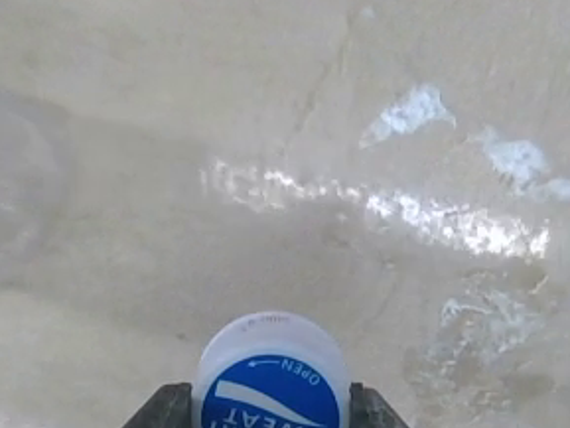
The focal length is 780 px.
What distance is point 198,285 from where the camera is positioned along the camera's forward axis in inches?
9.91

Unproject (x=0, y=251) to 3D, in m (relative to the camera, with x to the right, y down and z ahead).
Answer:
(-0.093, 0.012, 0.254)

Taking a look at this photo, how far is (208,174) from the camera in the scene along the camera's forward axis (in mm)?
253

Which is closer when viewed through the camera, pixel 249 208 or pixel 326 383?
pixel 326 383

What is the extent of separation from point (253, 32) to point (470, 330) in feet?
0.386

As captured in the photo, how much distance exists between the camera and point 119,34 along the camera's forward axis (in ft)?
0.836

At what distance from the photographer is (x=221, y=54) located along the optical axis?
0.254 meters

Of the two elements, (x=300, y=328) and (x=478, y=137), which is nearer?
(x=300, y=328)

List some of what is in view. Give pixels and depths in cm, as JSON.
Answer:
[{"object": "blue cap", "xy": [271, 403], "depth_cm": 13.1}]

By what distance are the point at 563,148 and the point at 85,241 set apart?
156 millimetres

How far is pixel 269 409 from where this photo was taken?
131mm

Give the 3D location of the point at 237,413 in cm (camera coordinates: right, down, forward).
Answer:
(-0.8, 3.4, 13.1)

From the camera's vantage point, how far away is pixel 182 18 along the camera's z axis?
0.254 m

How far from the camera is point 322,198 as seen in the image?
0.251 m

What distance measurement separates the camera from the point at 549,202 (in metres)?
0.249

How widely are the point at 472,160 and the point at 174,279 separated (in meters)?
0.103

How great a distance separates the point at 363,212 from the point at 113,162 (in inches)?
3.23
